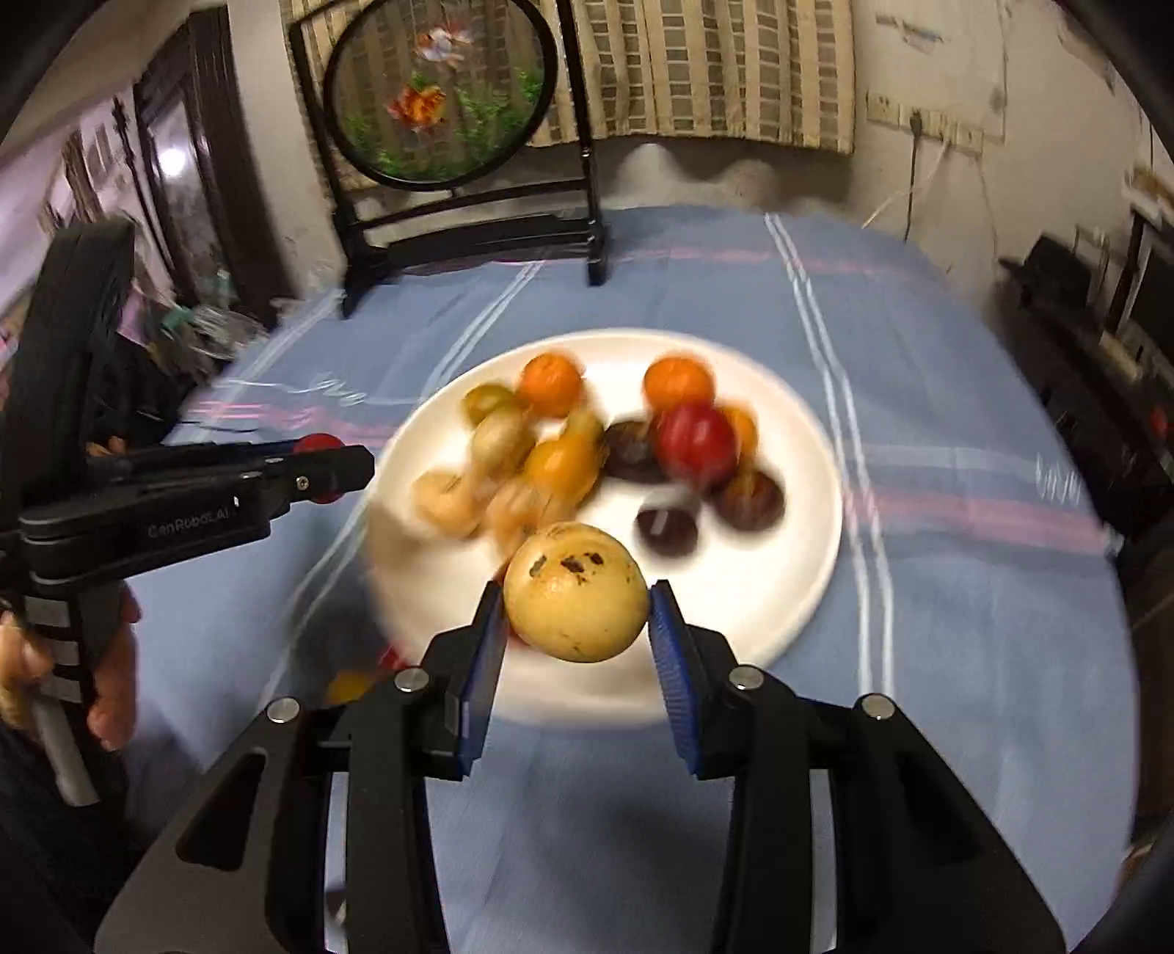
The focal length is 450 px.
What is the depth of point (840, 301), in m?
0.351
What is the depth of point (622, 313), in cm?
39.6
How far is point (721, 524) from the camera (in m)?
0.220
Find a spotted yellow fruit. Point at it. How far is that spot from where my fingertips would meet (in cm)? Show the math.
Where the fingertips would meet: at (585, 605), depth ≈ 12.9 cm
Spotted yellow fruit: at (577, 593), depth ≈ 10.4 cm
Ahead = object depth − fingertip depth = 10.4 − 12.9 = -2.5 cm
Right of the fingertips ≈ -0.2 cm
Down from the fingertips ≈ -1.0 cm
Total distance = √(ahead² + right² + down²) = √((-2.5)² + (-0.2)² + (-1.0)²) = 2.7 cm
